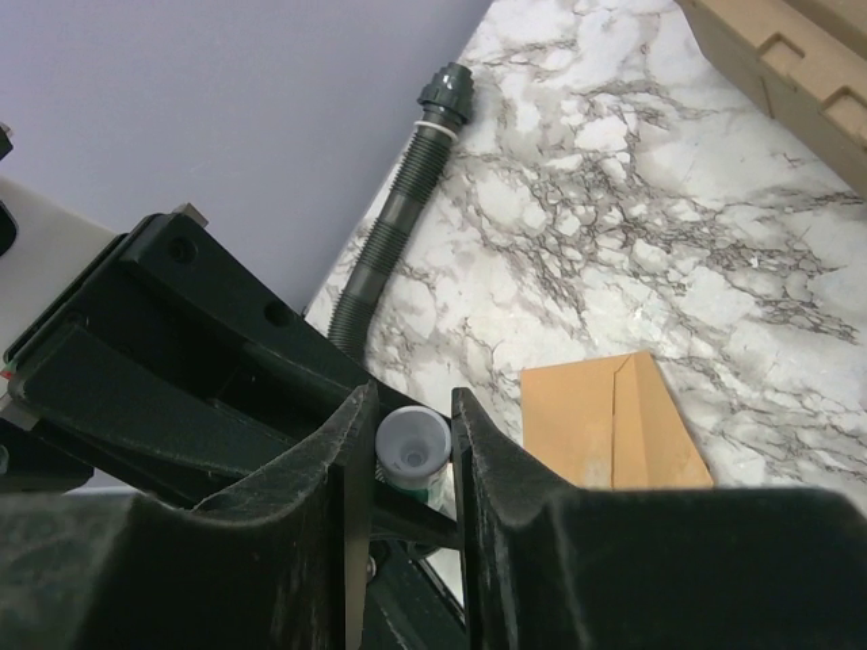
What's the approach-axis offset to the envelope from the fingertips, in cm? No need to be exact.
15 cm
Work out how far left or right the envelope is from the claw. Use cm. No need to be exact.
15 cm right
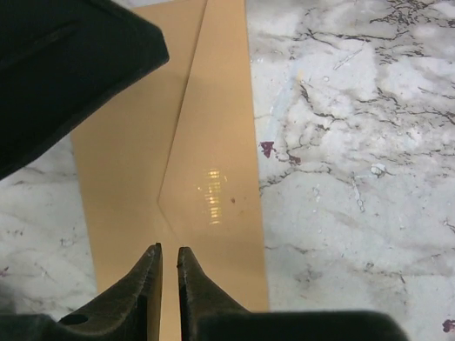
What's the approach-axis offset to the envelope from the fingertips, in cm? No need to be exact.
7 cm
